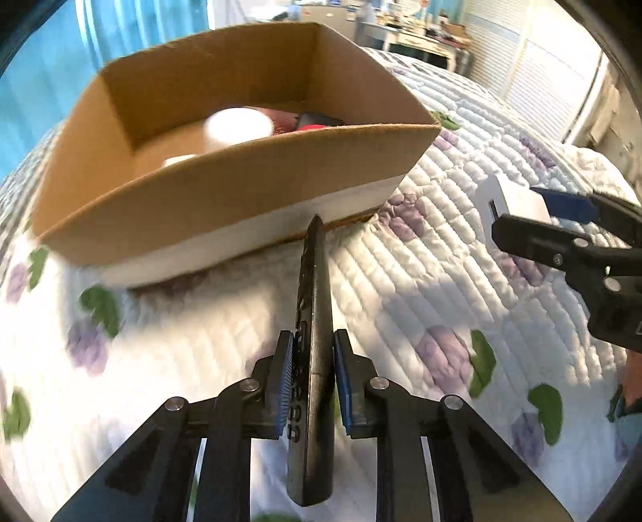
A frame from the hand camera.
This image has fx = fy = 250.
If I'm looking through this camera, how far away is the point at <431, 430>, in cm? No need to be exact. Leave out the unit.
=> 6
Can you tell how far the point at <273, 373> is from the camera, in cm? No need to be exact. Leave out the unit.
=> 8
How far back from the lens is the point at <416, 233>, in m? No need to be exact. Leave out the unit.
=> 0.16
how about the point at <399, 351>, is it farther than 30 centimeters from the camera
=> No
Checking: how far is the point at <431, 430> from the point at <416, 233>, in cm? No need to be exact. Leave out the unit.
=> 13
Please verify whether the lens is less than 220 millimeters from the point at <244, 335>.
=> Yes
